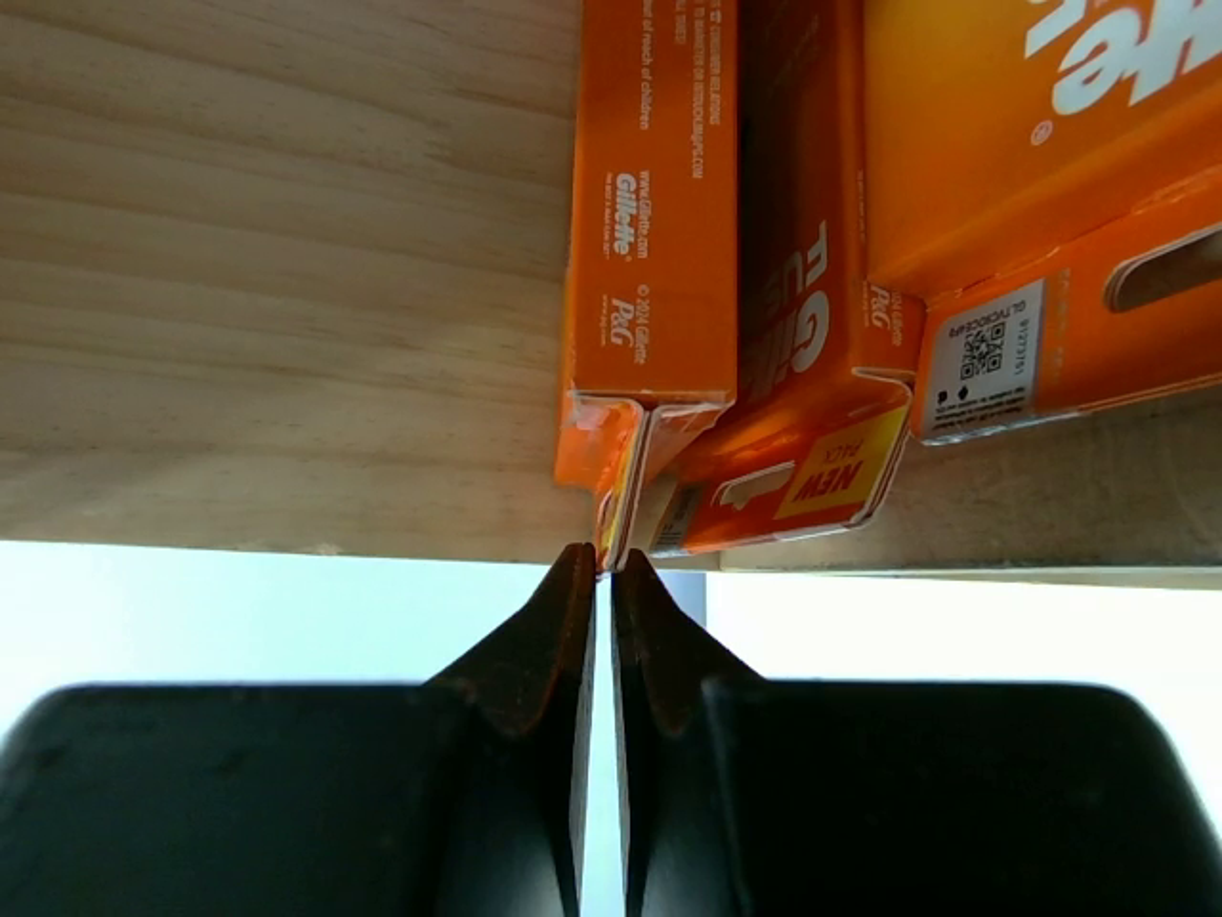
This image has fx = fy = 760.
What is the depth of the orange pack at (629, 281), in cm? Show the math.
Physical span ≈ 2.6 cm
Edges: (568, 278), (736, 288)
Span in pixels = √((736 − 568)² + (288 − 278)²) = 168 px
Distance from the camera = focal length × physical span / span in pixels = 760 × 2.6 / 168 = 11.8 cm
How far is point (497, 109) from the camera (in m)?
0.21
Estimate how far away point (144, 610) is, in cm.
60.0
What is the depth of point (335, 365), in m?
0.19
